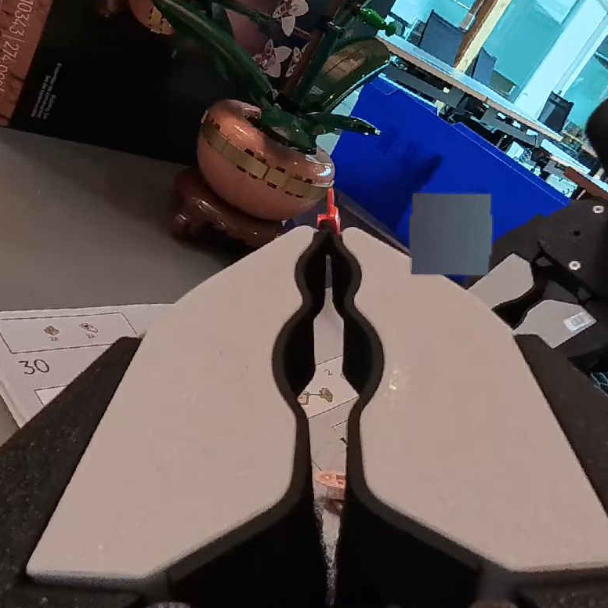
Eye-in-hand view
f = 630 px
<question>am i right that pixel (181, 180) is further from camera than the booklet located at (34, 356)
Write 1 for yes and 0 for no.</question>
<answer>1</answer>
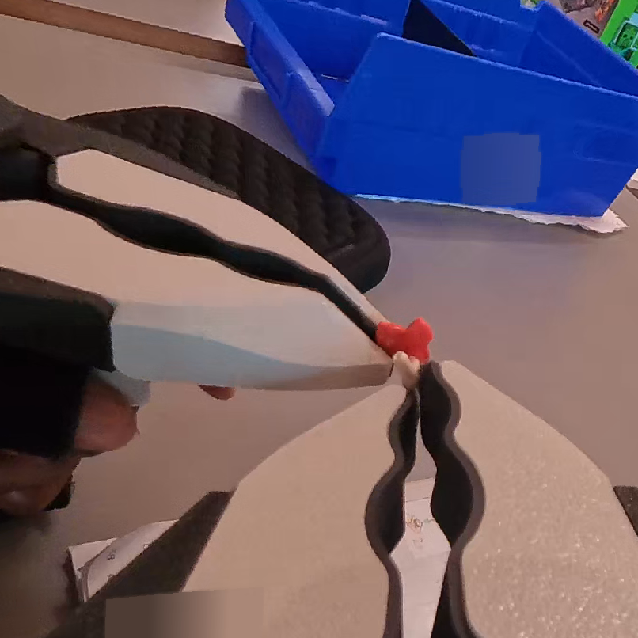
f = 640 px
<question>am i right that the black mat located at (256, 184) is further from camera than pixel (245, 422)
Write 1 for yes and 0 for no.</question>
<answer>1</answer>
